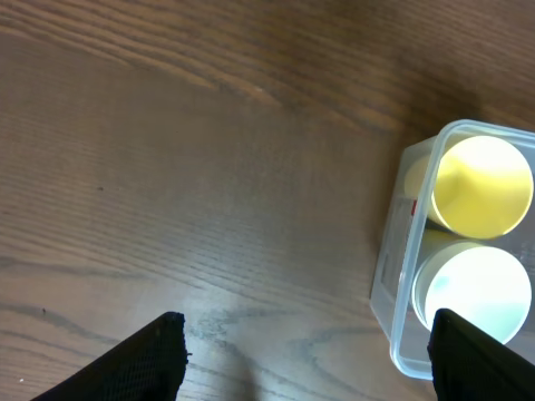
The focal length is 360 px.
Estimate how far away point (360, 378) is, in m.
0.356
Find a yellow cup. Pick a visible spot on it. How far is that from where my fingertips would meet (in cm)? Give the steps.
Where the fingertips would meet: at (297, 329), depth ≈ 9.5 cm
Yellow cup: at (482, 196), depth ≈ 31.4 cm
Ahead = object depth - fingertip depth = 31.4 - 9.5 = 21.9 cm
Right of the fingertips ≈ 15.9 cm
Down from the fingertips ≈ -3.8 cm
Straight-line distance = sqrt(ahead^2 + right^2 + down^2) = sqrt(21.9^2 + 15.9^2 + (-3.8)^2) = 27.3 cm
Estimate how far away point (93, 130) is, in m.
0.316
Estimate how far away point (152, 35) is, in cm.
31.4
